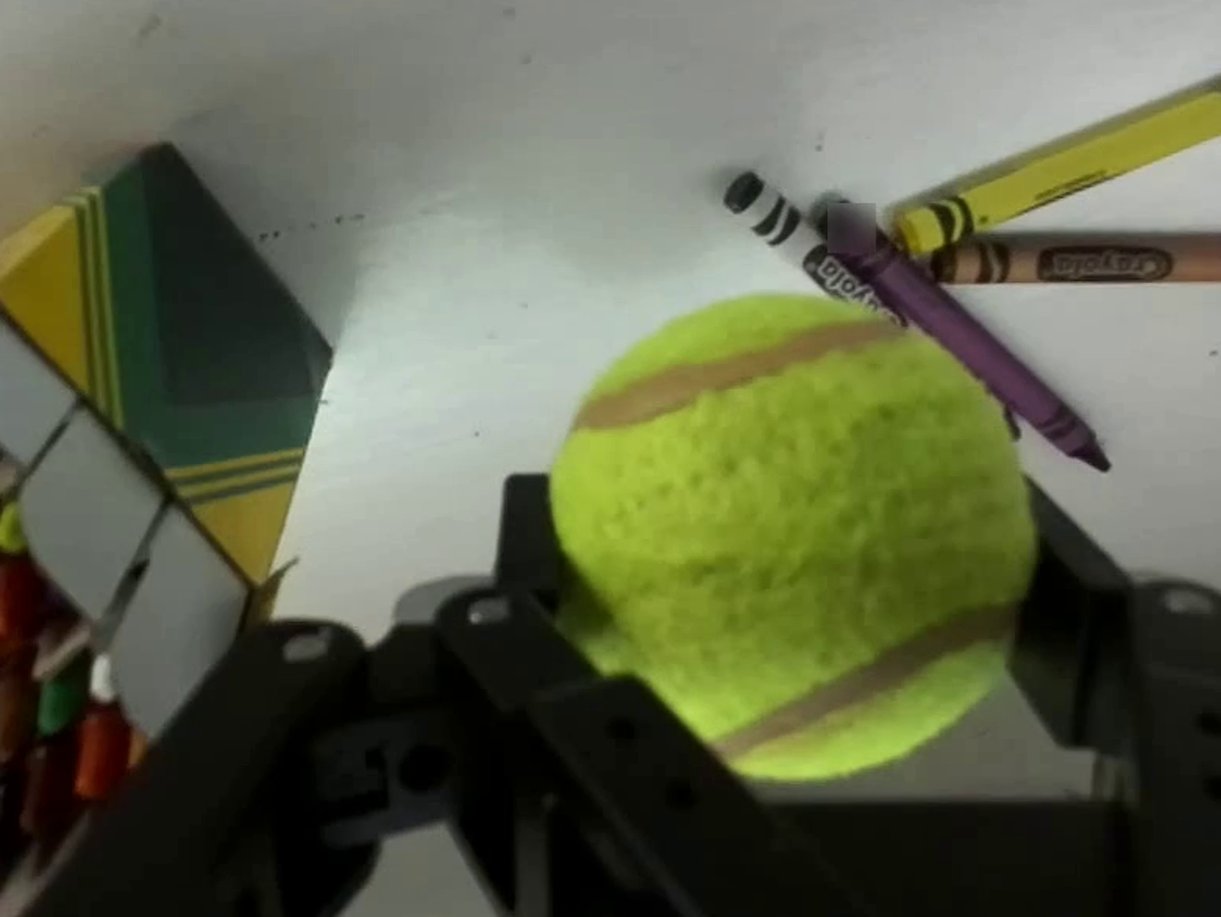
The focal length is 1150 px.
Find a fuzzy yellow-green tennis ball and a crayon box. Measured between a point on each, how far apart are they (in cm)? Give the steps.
Fuzzy yellow-green tennis ball: pixel (793, 486), depth ~ 13.8 cm
Crayon box: pixel (178, 330), depth ~ 19.5 cm
Gap in the image plane ~ 9.5 cm
Depth gap = 19.5 - 13.8 = 5.7 cm
Distance = sqrt(gap in the image plane**2 + depth gap**2) = sqrt(9.5**2 + 5.7**2) = 11.1 cm
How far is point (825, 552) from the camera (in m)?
0.136
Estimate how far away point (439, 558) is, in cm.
28.2
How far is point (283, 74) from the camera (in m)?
0.227
